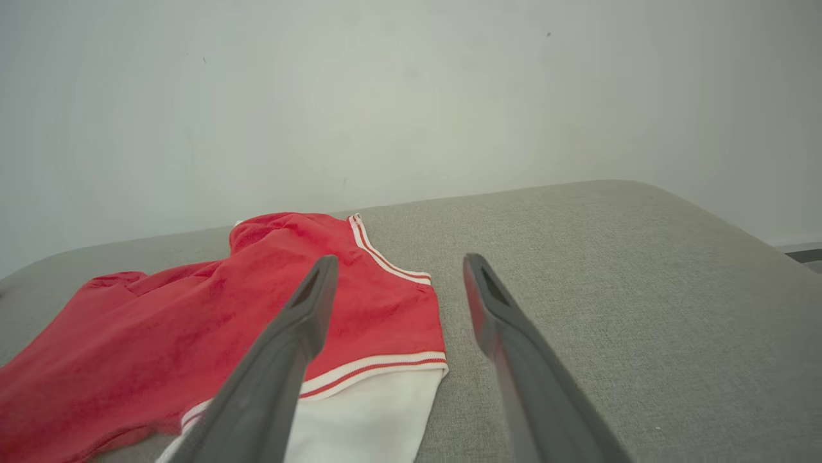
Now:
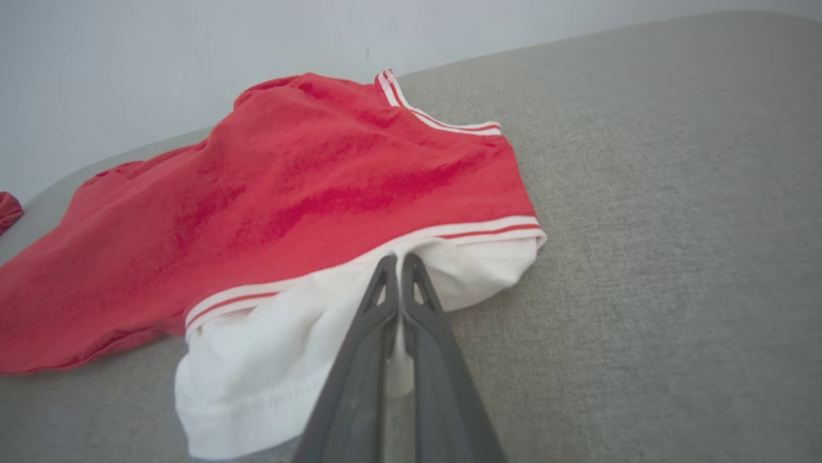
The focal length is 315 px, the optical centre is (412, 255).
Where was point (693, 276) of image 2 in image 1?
hidden
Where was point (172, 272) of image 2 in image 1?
[164, 380]
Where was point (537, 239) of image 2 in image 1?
[442, 370]
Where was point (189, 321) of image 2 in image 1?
[184, 422]
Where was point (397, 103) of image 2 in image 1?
[361, 243]
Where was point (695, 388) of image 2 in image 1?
out of view
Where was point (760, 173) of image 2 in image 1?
[594, 327]
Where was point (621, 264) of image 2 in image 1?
[498, 391]
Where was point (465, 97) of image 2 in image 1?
[412, 243]
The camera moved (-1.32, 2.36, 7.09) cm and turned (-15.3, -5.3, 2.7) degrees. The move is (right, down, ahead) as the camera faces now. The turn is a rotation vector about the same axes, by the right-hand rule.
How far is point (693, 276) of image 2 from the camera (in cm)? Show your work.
In image 1: hidden, so can't triangulate
Depth by eye ≈ 11.9 cm
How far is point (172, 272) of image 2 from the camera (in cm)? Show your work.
In image 1: (164, 380)
Lens distortion: small
Corrected for the turn = (164, 380) rotated by (15.3, 5.3, -2.7) degrees = (226, 295)
Shift in x = 226 - 172 = 54 px
Pixels from centre = 226 - 412 = -186 px
Depth = (focal length × move right - pixels from centre × move ahead) / shift = (315 × (-1.32) - (-186) × 7.09) / 54 = (-415.8 - (-1318.74)) / 54 = 902.94 / 54 = 16.7 cm
